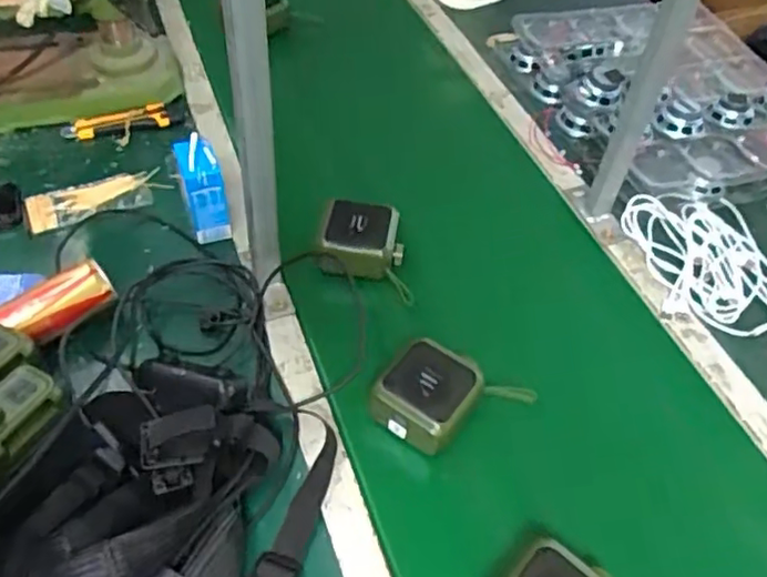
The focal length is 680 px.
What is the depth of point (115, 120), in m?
0.952
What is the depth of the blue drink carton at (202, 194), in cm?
80.6
